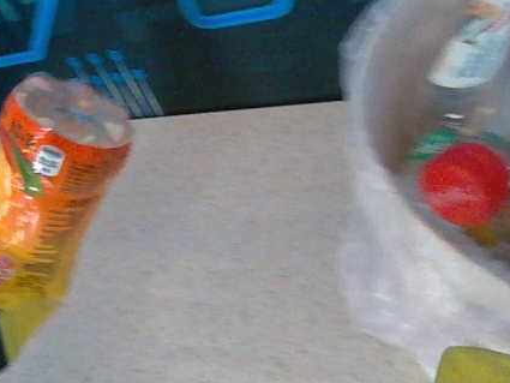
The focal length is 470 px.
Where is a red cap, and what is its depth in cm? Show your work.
Position in the image: (466, 186)
Edge pixels: (437, 212), (495, 154)
Apparent span = sqrt((495 - 437)^2 + (212 - 154)^2) = 82 px
Actual span ≈ 3.0 cm
Distance from the camera = focal length * actual span / apparent span = 470 * 3.0 / 82 = 17.2 cm
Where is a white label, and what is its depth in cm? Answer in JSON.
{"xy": [472, 57], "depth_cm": 25.5}
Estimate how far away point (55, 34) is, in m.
0.662
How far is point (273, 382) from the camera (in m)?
0.468
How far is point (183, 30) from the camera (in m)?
0.608
